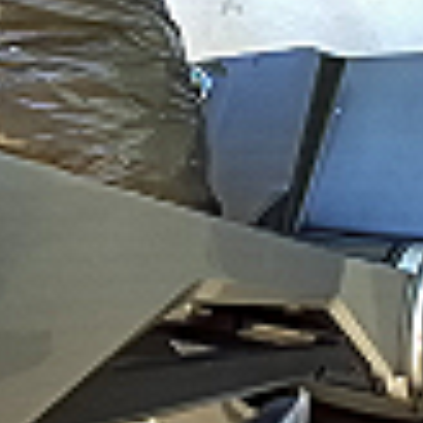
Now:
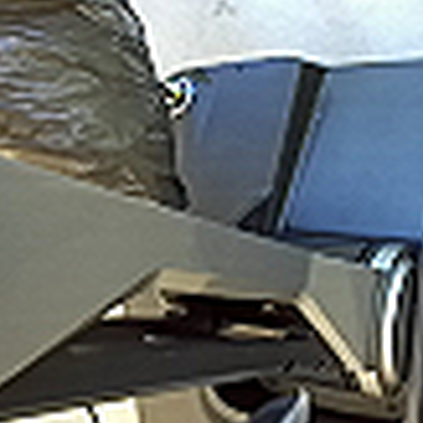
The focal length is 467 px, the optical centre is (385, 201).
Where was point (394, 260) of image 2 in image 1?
[421, 261]
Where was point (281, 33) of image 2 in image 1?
[289, 30]
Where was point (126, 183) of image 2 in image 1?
[149, 192]
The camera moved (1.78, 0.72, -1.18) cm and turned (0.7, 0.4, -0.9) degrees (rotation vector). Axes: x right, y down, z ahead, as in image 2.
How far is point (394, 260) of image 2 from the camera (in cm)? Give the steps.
Same point in image 1: (421, 261)
Lens distortion: small
With the camera's turn undone = (421, 261) rotated by (-0.7, -0.4, 0.9) degrees = (417, 267)
Parallax in x = 417 − 394 = 23 px
Pixels from centre = 417 − 385 = 32 px
Depth = (focal length × move right − pixels from centre × move ahead) / parallax = (467 × 1.78 − 32 × (-1.18)) / 23 = (831.26 − (-37.76)) / 23 = 869.02 / 23 = 37.8 cm
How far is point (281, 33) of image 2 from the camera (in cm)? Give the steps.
Same point in image 1: (289, 30)
Lens distortion: small
With the camera's turn undone = (289, 30) rotated by (-0.7, -0.4, 0.9) degrees = (289, 35)
Parallax in x = 289 − 281 = 8 px, too small to triangulate
Depth by eye ≈ 92.1 cm
